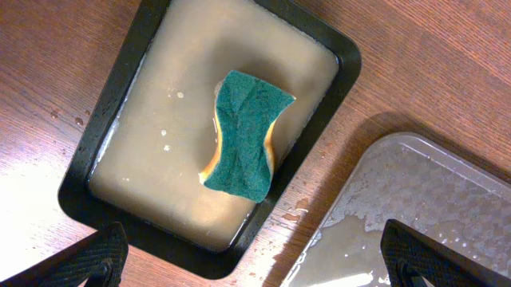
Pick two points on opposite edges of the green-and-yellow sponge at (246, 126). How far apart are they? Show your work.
Real size ~ 11.3 cm
Edge pixels: (228, 193), (260, 80)
Size in the image = sqrt((260 - 228)**2 + (193 - 80)**2) = 117 px
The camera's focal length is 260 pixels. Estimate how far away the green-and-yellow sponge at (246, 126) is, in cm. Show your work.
Depth = focal length * real size / size in the image = 260 * 11.3 / 117 = 25.1 cm
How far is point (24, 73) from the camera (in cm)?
25.6
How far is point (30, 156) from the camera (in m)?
0.28
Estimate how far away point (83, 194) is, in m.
0.27
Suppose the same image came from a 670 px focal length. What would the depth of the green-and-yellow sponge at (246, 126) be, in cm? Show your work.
Depth = focal length * real size / size in the image = 670 * 11.3 / 117 = 64.7 cm
